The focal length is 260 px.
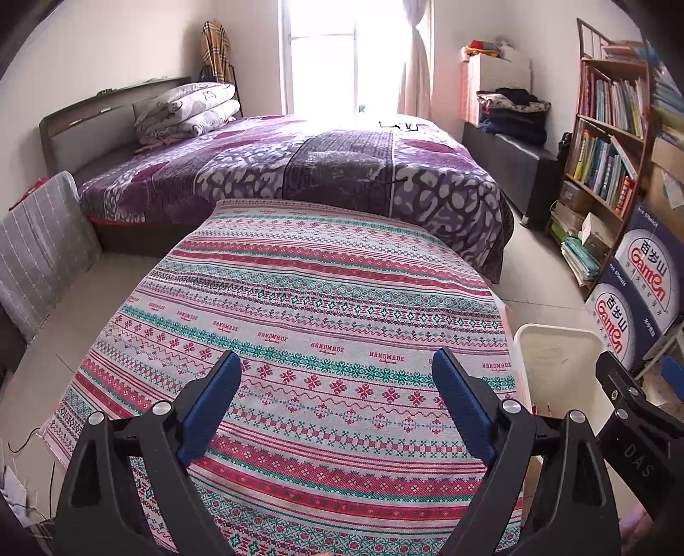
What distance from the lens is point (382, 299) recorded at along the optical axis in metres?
0.365

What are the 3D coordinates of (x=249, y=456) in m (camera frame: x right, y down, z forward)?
(-0.085, 0.168, 0.205)

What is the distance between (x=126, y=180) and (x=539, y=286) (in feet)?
5.419

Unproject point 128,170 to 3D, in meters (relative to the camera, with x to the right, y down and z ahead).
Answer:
(-0.976, -0.529, 0.859)

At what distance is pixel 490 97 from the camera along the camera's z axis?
47.26 inches

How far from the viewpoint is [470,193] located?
0.525 meters

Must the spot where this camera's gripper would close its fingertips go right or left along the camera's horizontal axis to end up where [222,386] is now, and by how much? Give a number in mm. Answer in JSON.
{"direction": "left", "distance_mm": 42}

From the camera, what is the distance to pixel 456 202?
0.536m

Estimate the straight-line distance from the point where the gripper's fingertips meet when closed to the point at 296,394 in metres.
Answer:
0.160

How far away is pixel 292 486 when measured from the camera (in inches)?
7.27

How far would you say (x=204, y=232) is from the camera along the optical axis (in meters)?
0.502

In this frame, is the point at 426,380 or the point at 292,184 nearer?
the point at 426,380

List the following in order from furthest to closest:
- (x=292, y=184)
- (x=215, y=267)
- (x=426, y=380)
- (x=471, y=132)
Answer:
1. (x=471, y=132)
2. (x=292, y=184)
3. (x=215, y=267)
4. (x=426, y=380)

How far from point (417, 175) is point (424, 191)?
0.140 ft

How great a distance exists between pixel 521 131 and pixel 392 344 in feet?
6.060

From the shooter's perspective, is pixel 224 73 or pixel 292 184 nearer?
pixel 292 184

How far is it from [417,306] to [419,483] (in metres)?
0.231

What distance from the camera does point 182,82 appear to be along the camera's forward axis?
1.485 m

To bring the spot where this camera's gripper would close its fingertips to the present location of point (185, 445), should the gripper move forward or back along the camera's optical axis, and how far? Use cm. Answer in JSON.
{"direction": "back", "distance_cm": 7.5}

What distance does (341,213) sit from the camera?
548 mm

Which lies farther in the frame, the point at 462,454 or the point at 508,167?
the point at 508,167

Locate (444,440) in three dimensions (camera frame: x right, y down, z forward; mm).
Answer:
(108, 158, 214)

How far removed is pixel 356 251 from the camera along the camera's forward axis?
43.4cm

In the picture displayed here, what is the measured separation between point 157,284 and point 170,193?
1.480 ft

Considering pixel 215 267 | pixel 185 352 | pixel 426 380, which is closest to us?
pixel 426 380

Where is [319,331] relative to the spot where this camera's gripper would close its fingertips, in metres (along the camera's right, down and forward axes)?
(-0.022, 0.025, 0.195)
